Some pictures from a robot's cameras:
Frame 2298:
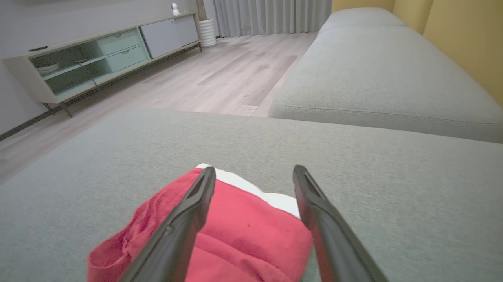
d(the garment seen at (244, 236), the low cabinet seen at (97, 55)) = 7.5 feet
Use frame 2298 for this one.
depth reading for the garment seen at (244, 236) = 0.5 feet
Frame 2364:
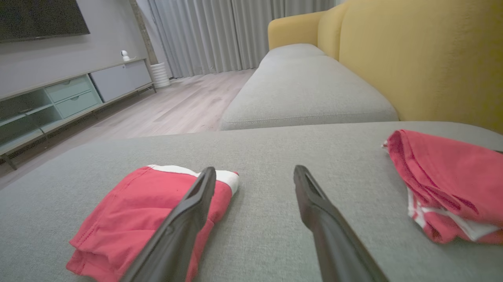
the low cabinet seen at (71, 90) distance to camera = 5.8 feet
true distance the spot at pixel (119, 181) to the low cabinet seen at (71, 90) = 7.2 feet
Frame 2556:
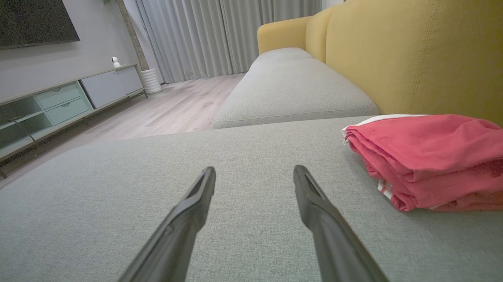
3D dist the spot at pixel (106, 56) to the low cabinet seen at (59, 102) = 4.3 feet
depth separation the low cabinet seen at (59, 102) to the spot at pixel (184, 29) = 5.4 feet
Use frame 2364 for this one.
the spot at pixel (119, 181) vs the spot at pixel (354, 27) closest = the spot at pixel (119, 181)
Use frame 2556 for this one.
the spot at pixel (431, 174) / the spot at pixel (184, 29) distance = 13.7 feet
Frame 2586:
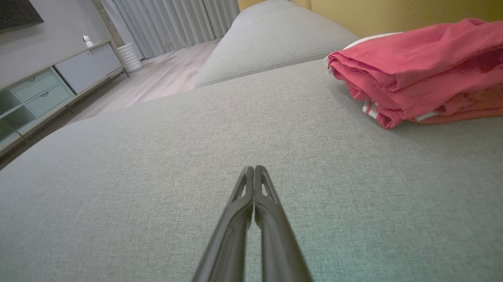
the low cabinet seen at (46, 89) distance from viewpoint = 5.6 feet
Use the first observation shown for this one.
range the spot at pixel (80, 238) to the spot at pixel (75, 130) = 5.3 feet
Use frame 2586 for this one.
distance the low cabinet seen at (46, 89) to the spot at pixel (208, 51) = 6.0 feet
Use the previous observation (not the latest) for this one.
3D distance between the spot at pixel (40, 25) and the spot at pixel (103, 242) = 9.4 feet
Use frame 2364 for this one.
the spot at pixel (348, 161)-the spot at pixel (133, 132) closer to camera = the spot at pixel (348, 161)
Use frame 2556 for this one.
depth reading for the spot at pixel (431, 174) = 0.6 feet
